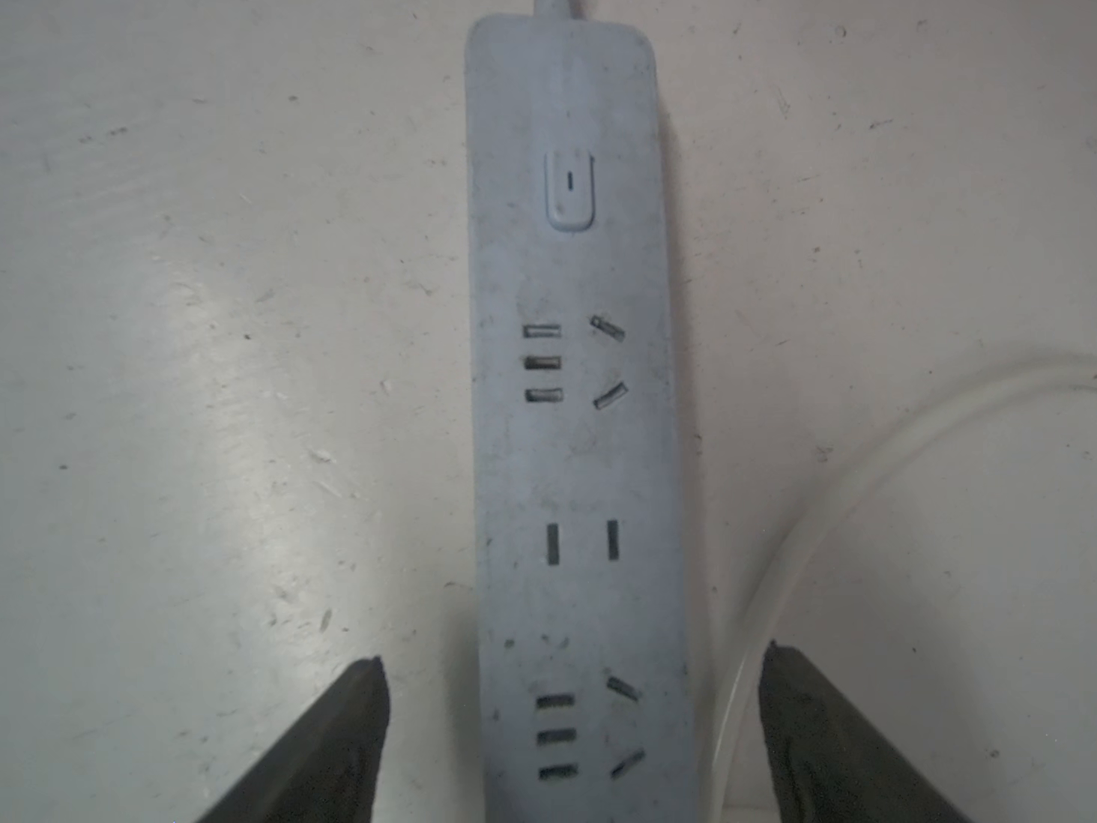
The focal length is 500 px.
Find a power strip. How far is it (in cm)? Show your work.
Position in the image: (586, 705)
Edge pixels: (473, 422), (675, 416)
Size in pixels = sqrt((675 - 473)^2 + (422 - 416)^2) = 202 px
True size: about 4.4 cm
Distance from the camera = focal length * true size / size in pixels = 500 * 4.4 / 202 = 10.9 cm
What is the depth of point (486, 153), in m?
0.110
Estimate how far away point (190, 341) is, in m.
0.123
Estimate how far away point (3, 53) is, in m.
0.123
